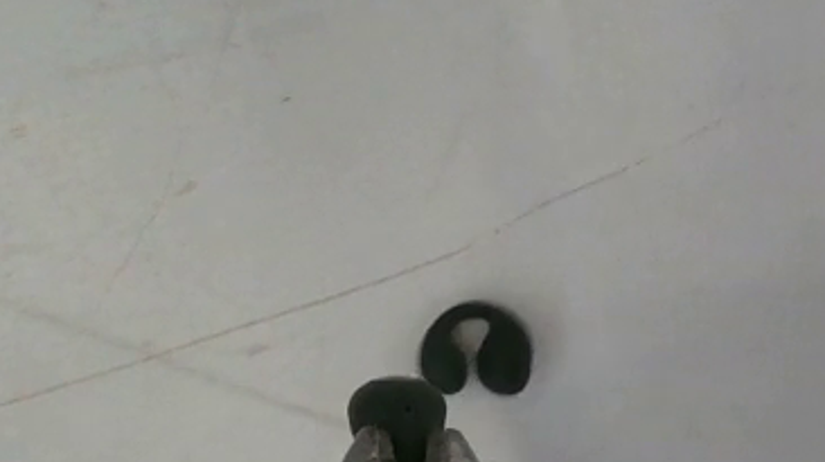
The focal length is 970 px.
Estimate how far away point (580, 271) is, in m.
0.240
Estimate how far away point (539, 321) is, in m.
0.238
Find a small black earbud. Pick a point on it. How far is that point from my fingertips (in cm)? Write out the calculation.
Where the fingertips would meet: pixel (409, 452), depth ≈ 14.9 cm
Small black earbud: pixel (501, 361), depth ≈ 22.6 cm
Forward = object depth - fingertip depth = 22.6 - 14.9 = 7.7 cm
Right of the fingertips ≈ 2.1 cm
Down from the fingertips ≈ -1.2 cm
Distance = √(forward² + right² + down²) = √(7.7² + 2.1² + (-1.2)²) = 8.1 cm
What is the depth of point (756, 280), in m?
0.253
